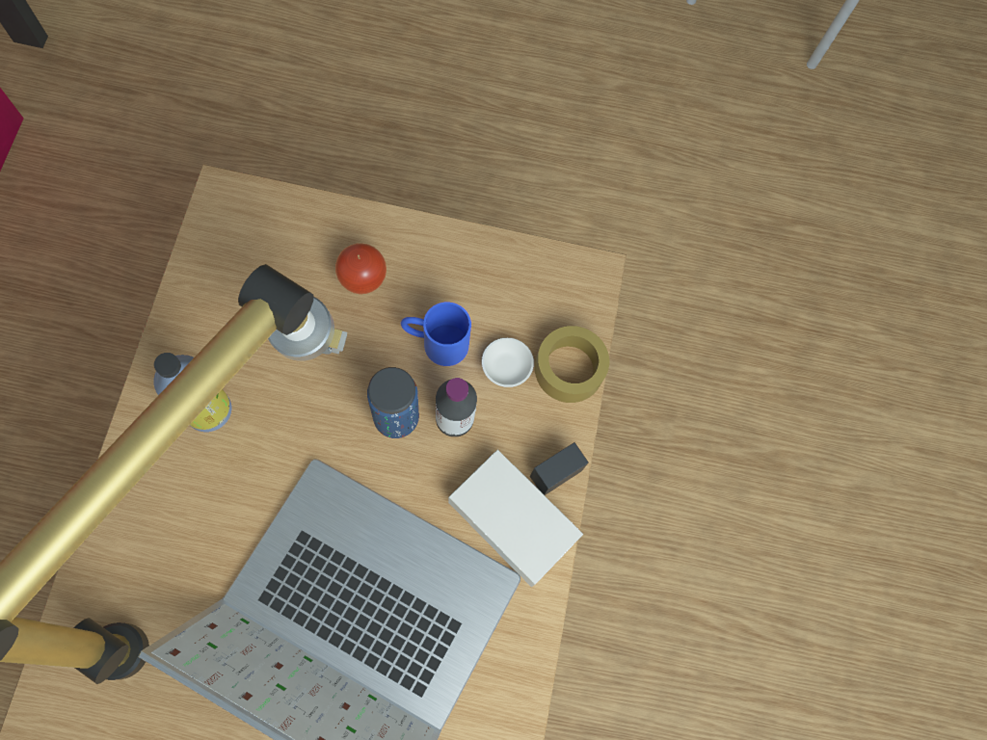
Let me know the depth of the laptop near <343, 621>. Answer in m. roughly 1.21 m
how far away is the jar near <393, 402> from the camera in this shot
Answer in m. roughly 1.17 m
Could you estimate how far point <825, 481> is from the camera (m)? roughly 2.05 m
How far away from the viewer does the bowl near <507, 362> sit (m)? roughly 1.35 m
From this vantage point, how far off is point <546, 367> (m)? roughly 1.31 m
Which sits further from the lens, point <259, 597> or point <726, 727>? point <726, 727>
Estimate the camera's range to point <110, 662>. Answer in m. roughly 1.07 m
What is the true 3D distance from point <724, 25> to the laptop near <343, 621> (m)? roughly 1.99 m
